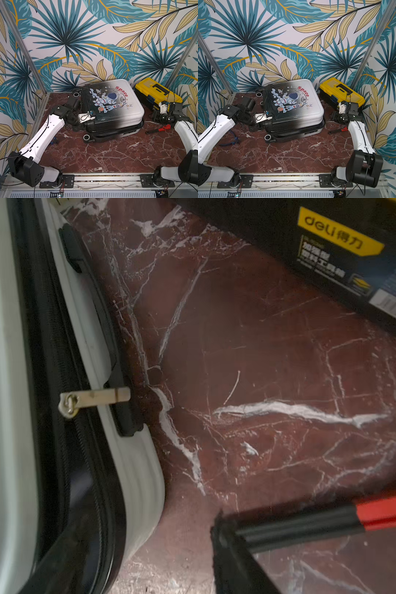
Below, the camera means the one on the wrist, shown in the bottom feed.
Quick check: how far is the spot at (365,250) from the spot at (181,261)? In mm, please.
176 mm
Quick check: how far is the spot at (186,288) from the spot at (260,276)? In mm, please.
75 mm
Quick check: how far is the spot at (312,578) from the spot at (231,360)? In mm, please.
181 mm
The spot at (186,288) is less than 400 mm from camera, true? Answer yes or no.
yes
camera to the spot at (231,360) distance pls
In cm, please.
26.0 cm
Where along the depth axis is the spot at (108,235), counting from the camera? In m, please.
0.319 m
